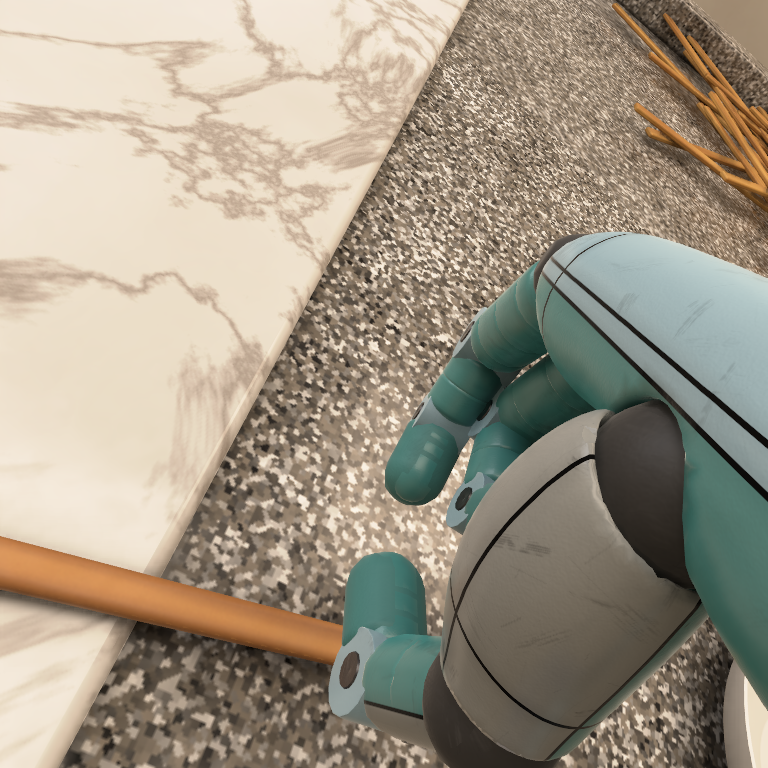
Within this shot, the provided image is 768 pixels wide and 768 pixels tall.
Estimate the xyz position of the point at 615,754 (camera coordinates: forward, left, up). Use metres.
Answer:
(0.408, -0.150, -0.239)

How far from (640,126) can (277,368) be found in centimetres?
87.1

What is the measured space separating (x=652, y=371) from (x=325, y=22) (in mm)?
660

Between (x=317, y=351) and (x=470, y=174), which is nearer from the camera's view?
(x=317, y=351)

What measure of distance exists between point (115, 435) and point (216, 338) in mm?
89

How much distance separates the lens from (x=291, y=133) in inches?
20.43

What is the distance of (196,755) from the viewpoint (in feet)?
0.953

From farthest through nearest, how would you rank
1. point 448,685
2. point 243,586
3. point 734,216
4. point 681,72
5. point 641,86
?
point 681,72 → point 641,86 → point 734,216 → point 243,586 → point 448,685

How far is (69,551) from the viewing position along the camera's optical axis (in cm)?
28.8

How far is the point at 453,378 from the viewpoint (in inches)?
7.65

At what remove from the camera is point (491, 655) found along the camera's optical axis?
9.6 centimetres

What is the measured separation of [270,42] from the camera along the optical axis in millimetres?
567

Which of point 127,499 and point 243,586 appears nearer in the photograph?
point 127,499

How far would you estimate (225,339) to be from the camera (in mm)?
388

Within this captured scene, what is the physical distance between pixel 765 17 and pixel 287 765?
7.657 feet

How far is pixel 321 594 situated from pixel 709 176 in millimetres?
1041

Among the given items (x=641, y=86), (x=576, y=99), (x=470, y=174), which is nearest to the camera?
(x=470, y=174)

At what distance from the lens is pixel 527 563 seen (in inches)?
3.52

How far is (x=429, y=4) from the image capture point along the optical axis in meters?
0.784

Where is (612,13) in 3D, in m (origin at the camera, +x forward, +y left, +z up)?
(1.259, -0.455, 0.738)

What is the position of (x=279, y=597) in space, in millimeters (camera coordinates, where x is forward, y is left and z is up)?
(346, 57, -117)

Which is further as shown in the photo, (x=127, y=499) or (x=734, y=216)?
(x=734, y=216)

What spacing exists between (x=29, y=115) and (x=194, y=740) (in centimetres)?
37.2
